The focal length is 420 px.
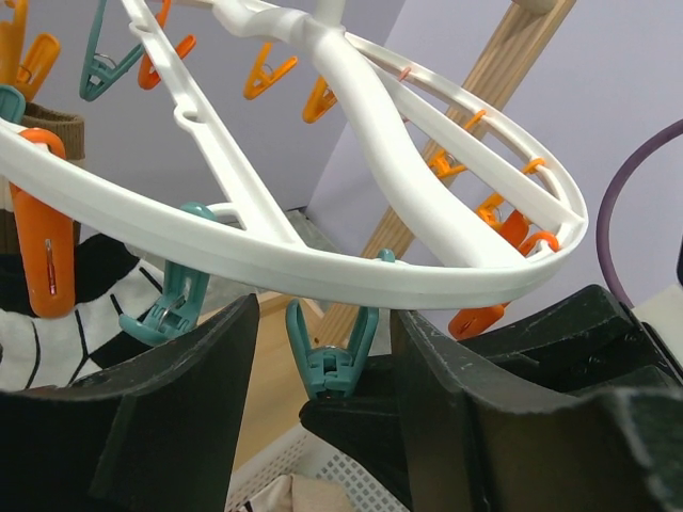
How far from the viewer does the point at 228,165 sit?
0.463 ft

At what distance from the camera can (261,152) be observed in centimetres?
78.6

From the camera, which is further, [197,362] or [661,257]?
[661,257]

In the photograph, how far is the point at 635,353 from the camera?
0.476 feet

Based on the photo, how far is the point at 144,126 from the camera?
59.9cm

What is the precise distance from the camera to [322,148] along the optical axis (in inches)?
35.59

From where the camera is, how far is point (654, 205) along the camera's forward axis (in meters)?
0.59

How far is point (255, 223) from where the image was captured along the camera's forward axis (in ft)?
0.41

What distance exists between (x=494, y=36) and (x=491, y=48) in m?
0.01

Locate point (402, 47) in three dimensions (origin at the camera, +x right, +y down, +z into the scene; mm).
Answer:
(116, -391, 768)

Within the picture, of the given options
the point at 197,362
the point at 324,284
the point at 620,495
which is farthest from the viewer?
the point at 324,284

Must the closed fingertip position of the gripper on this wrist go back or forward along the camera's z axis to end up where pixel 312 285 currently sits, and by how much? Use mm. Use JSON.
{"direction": "back", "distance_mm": 38}

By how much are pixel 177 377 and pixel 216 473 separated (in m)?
0.04

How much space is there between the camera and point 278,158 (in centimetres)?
82.7

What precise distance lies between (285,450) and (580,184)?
22.59 inches

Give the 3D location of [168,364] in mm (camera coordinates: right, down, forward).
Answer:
(-36, 22, 86)

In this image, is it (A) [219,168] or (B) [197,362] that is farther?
(A) [219,168]

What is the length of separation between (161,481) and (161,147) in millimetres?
653

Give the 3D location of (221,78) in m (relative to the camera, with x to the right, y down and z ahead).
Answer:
(-0.177, -0.269, 0.620)

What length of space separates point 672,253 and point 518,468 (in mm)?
707

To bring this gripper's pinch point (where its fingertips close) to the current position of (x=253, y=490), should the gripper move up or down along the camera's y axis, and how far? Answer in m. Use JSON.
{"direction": "down", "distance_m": 0.229}

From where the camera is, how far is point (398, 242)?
53.2 cm

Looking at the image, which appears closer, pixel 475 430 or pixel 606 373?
pixel 475 430

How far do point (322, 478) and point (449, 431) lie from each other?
19.86 inches

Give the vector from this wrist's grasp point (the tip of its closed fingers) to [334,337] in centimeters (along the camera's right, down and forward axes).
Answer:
(-0.3, 10.5, 50.1)

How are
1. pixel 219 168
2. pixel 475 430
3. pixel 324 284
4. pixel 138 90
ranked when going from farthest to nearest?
1. pixel 138 90
2. pixel 219 168
3. pixel 324 284
4. pixel 475 430

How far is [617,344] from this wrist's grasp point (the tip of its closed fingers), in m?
0.11
